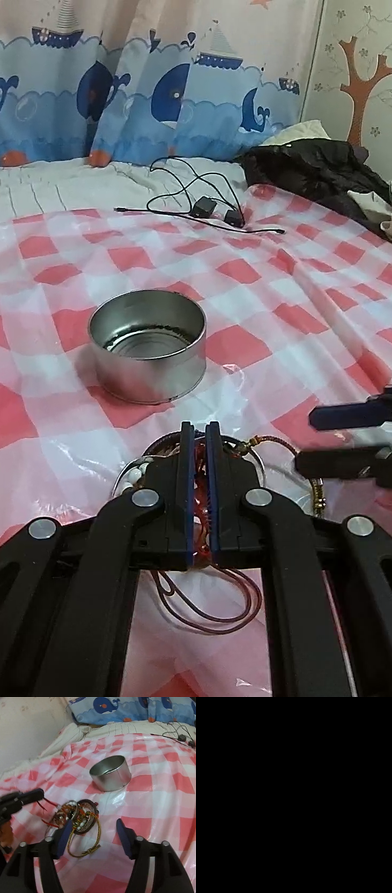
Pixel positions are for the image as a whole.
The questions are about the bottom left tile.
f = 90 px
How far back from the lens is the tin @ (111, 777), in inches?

7.6

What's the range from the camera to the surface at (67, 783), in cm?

28.0

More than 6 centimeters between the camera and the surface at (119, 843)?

Yes.

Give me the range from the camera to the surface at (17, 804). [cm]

10.0

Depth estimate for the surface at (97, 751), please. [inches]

16.2

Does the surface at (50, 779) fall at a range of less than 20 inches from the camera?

Yes.

